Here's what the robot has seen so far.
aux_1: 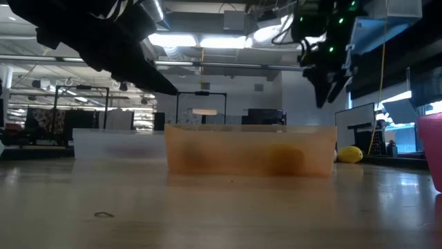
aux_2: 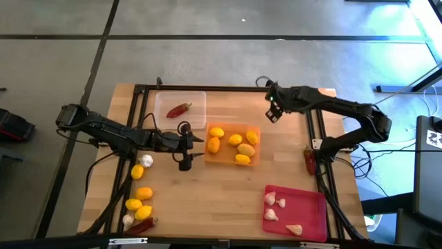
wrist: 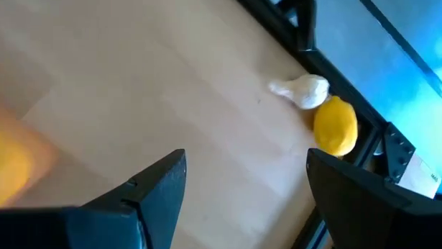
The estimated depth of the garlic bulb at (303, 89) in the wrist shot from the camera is 10.5 inches.
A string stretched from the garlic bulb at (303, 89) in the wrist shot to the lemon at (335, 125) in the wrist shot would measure 2.3 inches.
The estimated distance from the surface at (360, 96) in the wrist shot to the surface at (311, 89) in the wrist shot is 3.6 inches.
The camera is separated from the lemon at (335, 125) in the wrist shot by 10.7 inches.
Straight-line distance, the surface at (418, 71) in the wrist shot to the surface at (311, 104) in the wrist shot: 10.0 inches.
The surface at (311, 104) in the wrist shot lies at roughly 10.8 inches from the camera.
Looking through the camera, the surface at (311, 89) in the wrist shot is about 10.4 inches away.
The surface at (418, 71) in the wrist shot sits 14.9 inches from the camera.
